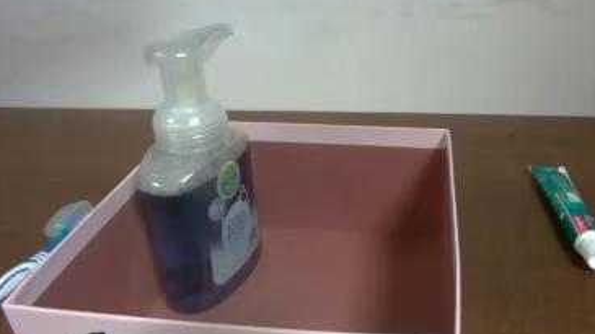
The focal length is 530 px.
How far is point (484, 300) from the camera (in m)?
0.354
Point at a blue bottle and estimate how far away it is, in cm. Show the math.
Position in the image: (196, 184)
Edges: (176, 36), (211, 304)
Size in pixels = sqrt((211 - 176)**2 + (304 - 36)**2) = 270 px
Real size ~ 17.2 cm
Depth = focal length * real size / size in pixels = 530 * 17.2 / 270 = 33.8 cm
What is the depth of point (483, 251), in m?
0.400
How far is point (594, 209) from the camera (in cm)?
44.8
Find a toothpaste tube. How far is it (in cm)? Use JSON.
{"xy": [587, 237], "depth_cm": 38.0}
